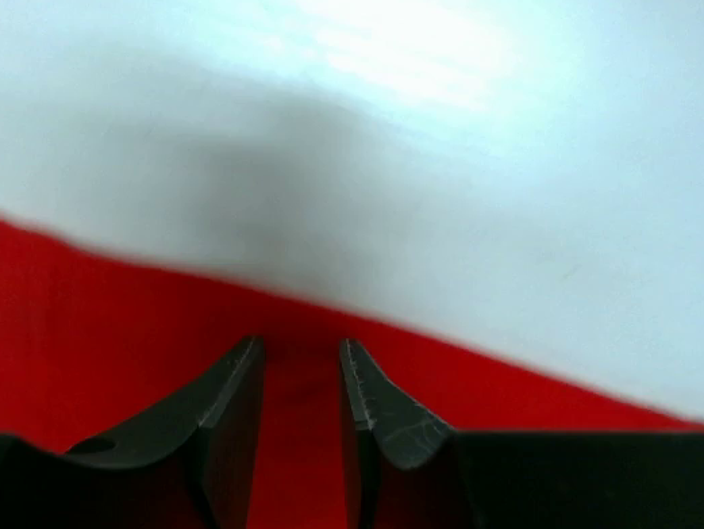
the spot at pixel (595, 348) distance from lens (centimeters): 16.6
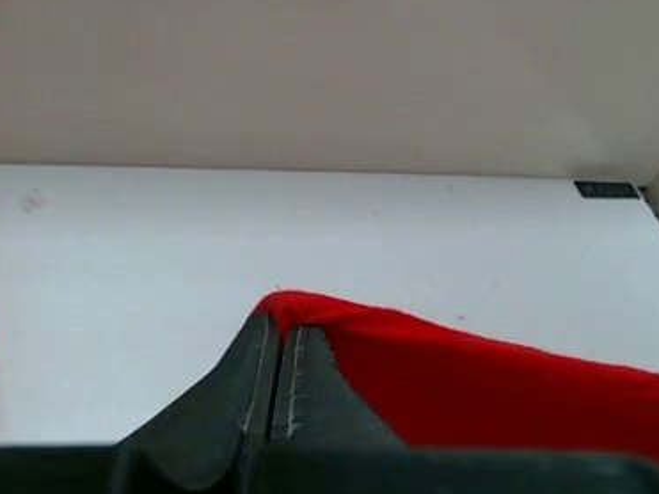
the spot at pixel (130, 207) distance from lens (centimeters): 72.8
